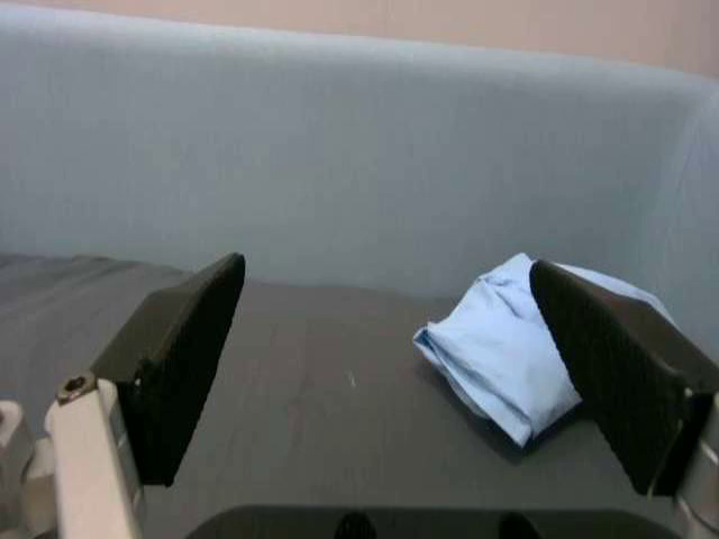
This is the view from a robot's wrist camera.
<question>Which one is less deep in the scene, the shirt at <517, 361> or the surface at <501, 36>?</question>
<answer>shirt at <517, 361></answer>
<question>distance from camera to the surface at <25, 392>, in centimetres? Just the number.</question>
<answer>43</answer>
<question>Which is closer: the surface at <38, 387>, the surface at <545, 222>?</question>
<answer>surface at <38, 387></answer>
